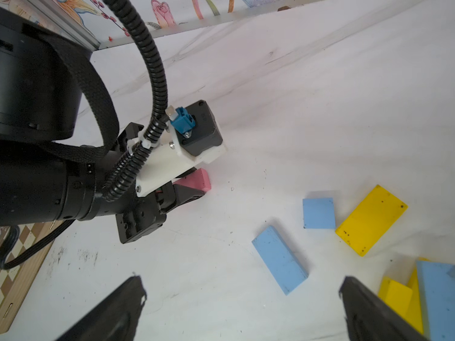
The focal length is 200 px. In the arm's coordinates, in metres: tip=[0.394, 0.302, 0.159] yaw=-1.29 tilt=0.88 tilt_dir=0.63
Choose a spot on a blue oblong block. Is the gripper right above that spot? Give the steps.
Blue oblong block: at (279, 259)
Where the gripper would land: (289, 272)
Error right in the picture ≈ -0.009 m
Error up in the picture ≈ 0.011 m
Picture right, in the arm's axes = (cos(yaw), sin(yaw)) = (cos(-1.29), sin(-1.29)) = (0.277, -0.961)
Picture up, in the arm's axes = (-sin(yaw), cos(yaw)) = (0.961, 0.277)
Move = error right * picture right + error up * picture up = -0.009 * (0.277, -0.961) + 0.011 * (0.961, 0.277) = (0.008, 0.012) m
Target = tip + move = (0.394, 0.302) + (0.008, 0.012) = (0.402, 0.314) m
Distance to move = sqrt(0.008^2 + 0.012^2) = 0.014 m
Lined up (within 0.02 m)? 0.014 < 0.02, so yes
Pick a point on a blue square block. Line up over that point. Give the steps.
Blue square block: at (319, 213)
Where the gripper would land: (289, 272)
Error right in the picture ≈ 0.035 m
Error up in the picture ≈ 0.054 m
Picture right, in the arm's axes = (cos(yaw), sin(yaw)) = (cos(-1.29), sin(-1.29)) = (0.277, -0.961)
Picture up, in the arm's axes = (-sin(yaw), cos(yaw)) = (0.961, 0.277)
Move = error right * picture right + error up * picture up = 0.035 * (0.277, -0.961) + 0.054 * (0.961, 0.277) = (0.062, -0.019) m
Target = tip + move = (0.394, 0.302) + (0.062, -0.019) = (0.456, 0.283) m
Distance to move = sqrt(0.062^2 + (-0.019)^2) = 0.065 m
Lined up before moving (within 0.02 m)? 0.065 >= 0.02, so no
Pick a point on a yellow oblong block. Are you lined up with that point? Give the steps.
Yellow oblong block: at (371, 219)
Where the gripper would land: (289, 272)
Error right in the picture ≈ 0.081 m
Error up in the picture ≈ 0.045 m
Picture right, in the arm's axes = (cos(yaw), sin(yaw)) = (cos(-1.29), sin(-1.29)) = (0.277, -0.961)
Picture up, in the arm's axes = (-sin(yaw), cos(yaw)) = (0.961, 0.277)
Move = error right * picture right + error up * picture up = 0.081 * (0.277, -0.961) + 0.045 * (0.961, 0.277) = (0.066, -0.065) m
Target = tip + move = (0.394, 0.302) + (0.066, -0.065) = (0.460, 0.237) m
Distance to move = sqrt(0.066^2 + (-0.065)^2) = 0.093 m
Lined up (within 0.02 m)? 0.093 >= 0.02, so no
